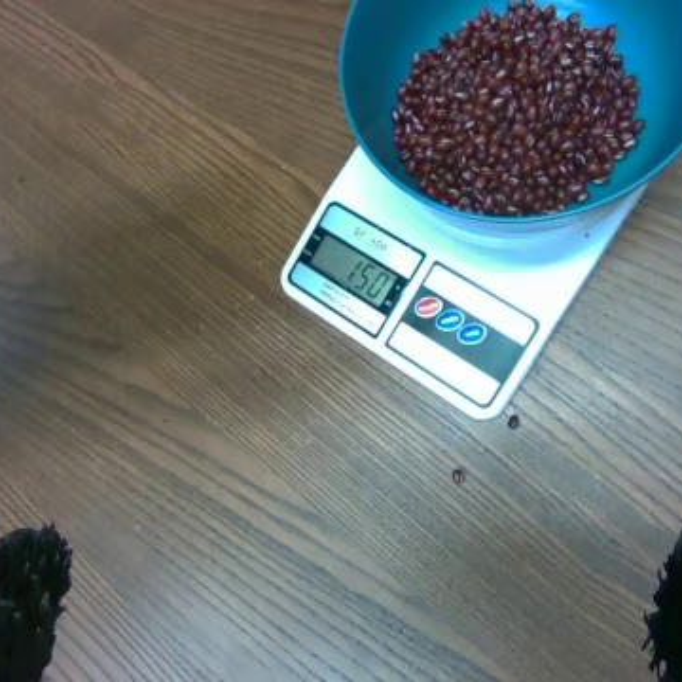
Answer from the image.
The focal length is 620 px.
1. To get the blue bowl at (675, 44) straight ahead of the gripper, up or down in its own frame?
Up
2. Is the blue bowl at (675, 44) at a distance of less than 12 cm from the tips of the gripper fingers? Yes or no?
No
